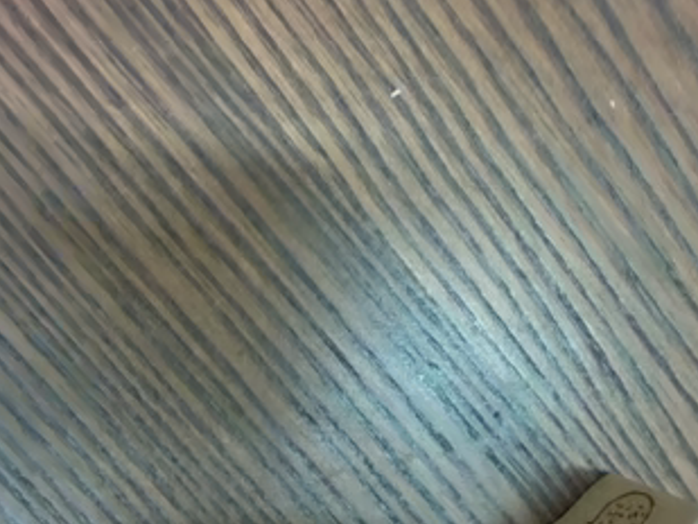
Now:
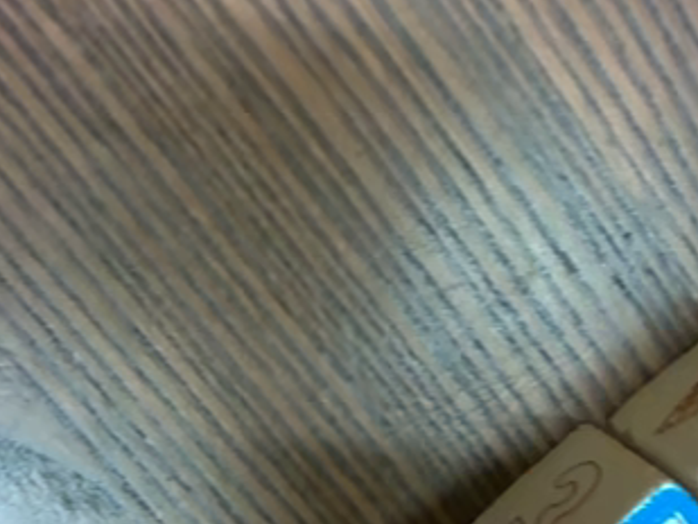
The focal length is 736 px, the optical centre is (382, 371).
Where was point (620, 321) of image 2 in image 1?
[496, 494]
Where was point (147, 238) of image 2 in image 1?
[33, 443]
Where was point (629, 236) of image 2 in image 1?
[498, 415]
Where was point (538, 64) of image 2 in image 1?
[403, 266]
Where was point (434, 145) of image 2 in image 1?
[311, 342]
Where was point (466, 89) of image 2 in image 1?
[338, 290]
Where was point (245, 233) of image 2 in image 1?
[131, 433]
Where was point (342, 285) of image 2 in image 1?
[228, 477]
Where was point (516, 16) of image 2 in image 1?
[380, 226]
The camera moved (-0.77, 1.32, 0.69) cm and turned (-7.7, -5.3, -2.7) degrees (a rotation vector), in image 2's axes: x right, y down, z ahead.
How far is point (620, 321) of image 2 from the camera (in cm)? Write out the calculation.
Match in image 1: (496, 494)
Lens distortion: small
Without the rotation = (496, 494) rotated by (7.7, 5.3, 2.7) degrees = (561, 402)
Shift in y = 402 - 321 = 81 px
Pixels from centre = 402 - 371 = 31 px
Depth = (focal length · move down - pixels from centre · move ahead) / shift = (736 · 1.32 - 31 · 0.69) / 81 = (971.52 - 21.39) / 81 = 950.13 / 81 = 11.7 cm
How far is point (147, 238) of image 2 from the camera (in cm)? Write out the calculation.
Match in image 1: (33, 443)
Lens distortion: small
Without the rotation = (33, 443) rotated by (7.7, 5.3, 2.7) degrees = (113, 329)
Shift in y = 329 - 238 = 91 px
Pixels from centre = 329 - 371 = -42 px
Depth = (focal length · move down - pixels from centre · move ahead) / shift = (736 · 1.32 - (-42) · 0.69) / 91 = (971.52 - (-28.98)) / 91 = 1000.5 / 91 = 11.0 cm
